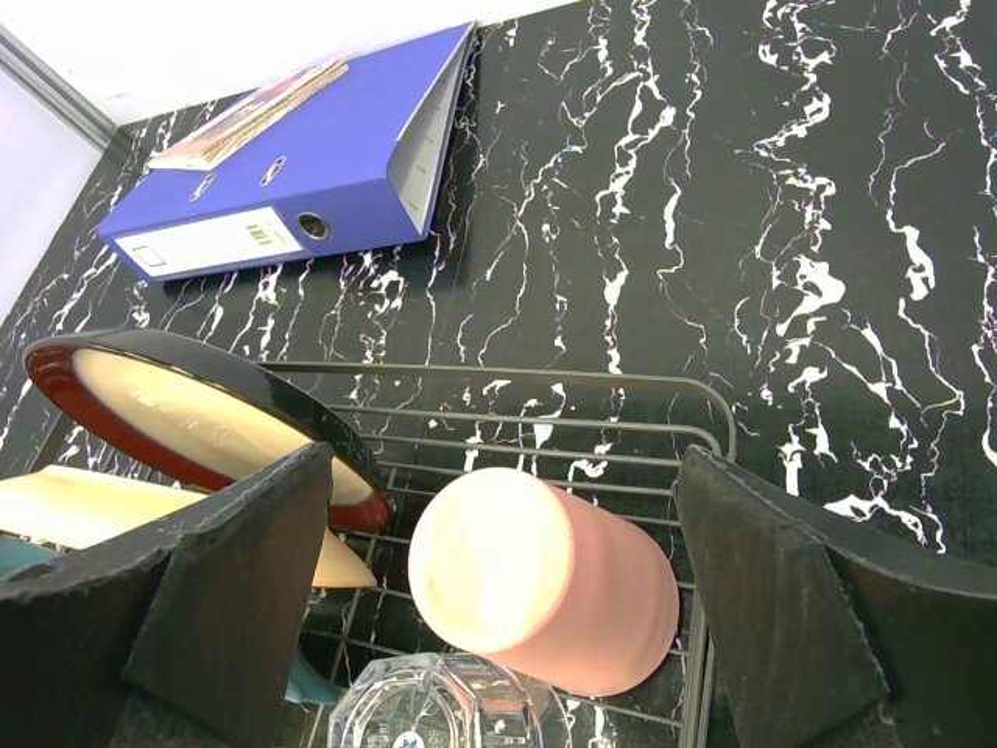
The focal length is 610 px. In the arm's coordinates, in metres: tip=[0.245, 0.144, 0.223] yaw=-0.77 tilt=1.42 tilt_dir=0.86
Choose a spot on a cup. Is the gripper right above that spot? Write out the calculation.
Cup: at (546, 586)
Going straight down, the gripper lands at: (566, 526)
Gap right in the picture ≈ -0.007 m
Gap up in the picture ≈ -0.018 m
Picture right, in the arm's axes = (cos(yaw), sin(yaw)) = (cos(-0.77), sin(-0.77)) = (0.718, -0.696)
Picture up, in the arm's axes = (-sin(yaw), cos(yaw)) = (0.696, 0.718)
Move = gap right × picture right + gap up × picture up = -0.007 × (0.718, -0.696) + (-0.018) × (0.696, 0.718) = (-0.018, -0.008) m
Target = tip + move = (0.245, 0.144) + (-0.018, -0.008) = (0.227, 0.136) m
Distance to move = √((-0.018)² + (-0.008)²) = 0.01970 m
Lined up (within 0.02 m)? 0.01970 < 0.02, so yes
